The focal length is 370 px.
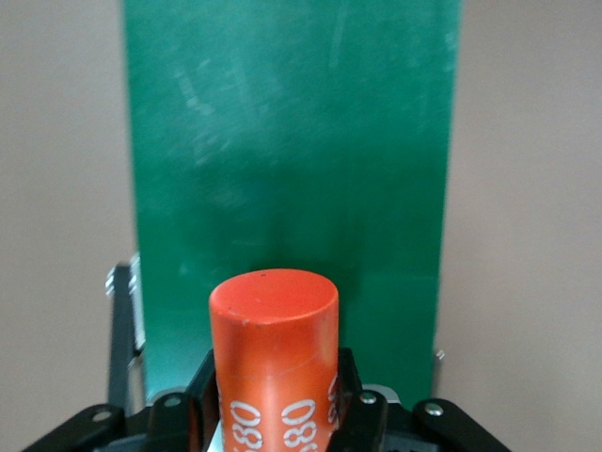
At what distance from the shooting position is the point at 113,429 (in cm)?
10.3

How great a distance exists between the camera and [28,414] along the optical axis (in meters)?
0.252

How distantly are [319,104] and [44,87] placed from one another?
17.7 centimetres

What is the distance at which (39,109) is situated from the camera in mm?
222

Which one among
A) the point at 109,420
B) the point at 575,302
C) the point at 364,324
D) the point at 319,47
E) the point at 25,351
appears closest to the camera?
the point at 109,420

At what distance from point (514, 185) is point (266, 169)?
0.183 metres

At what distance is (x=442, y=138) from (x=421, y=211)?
35mm

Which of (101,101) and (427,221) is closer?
(427,221)

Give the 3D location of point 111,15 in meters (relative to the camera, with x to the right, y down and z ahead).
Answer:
(-0.116, -0.129, 0.217)

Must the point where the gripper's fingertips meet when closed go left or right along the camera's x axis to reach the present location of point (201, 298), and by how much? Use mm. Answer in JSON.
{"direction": "left", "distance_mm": 39}

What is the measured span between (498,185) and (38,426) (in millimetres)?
362

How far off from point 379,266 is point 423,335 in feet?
0.144

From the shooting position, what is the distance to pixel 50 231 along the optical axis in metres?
0.234

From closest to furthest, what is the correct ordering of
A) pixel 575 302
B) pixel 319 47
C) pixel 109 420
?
pixel 109 420 < pixel 319 47 < pixel 575 302

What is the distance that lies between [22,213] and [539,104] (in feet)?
1.139

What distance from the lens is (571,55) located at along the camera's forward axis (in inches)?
9.46

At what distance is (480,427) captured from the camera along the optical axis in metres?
0.100

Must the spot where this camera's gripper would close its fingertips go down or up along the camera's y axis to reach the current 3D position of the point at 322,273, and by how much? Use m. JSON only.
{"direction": "up", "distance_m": 0.041}

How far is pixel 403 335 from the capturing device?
7.30 inches

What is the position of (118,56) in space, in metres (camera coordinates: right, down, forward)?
(-0.113, -0.106, 0.221)

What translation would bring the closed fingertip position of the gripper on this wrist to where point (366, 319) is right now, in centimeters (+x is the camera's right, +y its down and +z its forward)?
(4.2, -1.7, 1.9)

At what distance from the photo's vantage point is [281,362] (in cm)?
11.6

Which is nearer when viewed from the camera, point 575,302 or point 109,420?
point 109,420

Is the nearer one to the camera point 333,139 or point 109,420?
point 109,420

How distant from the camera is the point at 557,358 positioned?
27.5cm

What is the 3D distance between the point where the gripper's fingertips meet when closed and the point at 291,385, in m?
0.048

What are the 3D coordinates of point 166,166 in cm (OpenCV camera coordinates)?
(-6.2, -2.9, 16.4)
